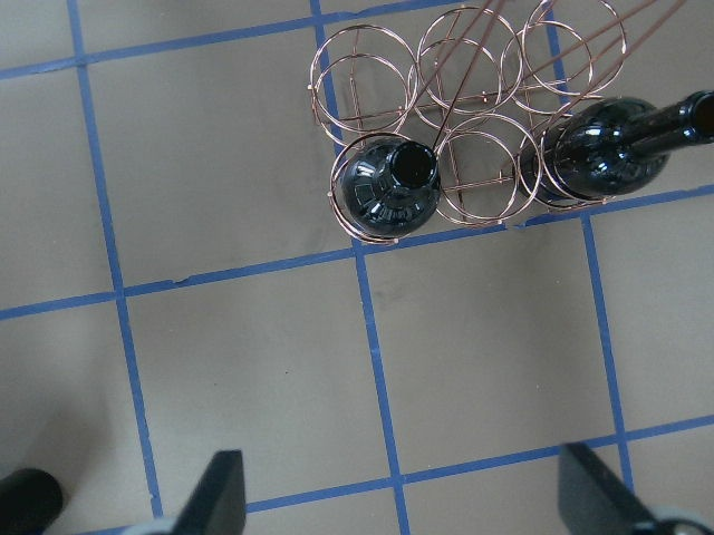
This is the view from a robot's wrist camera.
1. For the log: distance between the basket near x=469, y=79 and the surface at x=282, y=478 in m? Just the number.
0.455
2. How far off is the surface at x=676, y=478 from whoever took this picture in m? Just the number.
0.545
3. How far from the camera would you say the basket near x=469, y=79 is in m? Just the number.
0.535
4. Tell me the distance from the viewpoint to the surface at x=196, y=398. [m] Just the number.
0.525
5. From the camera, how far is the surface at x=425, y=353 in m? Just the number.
0.534
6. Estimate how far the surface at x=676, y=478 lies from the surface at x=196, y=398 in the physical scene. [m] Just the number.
0.511
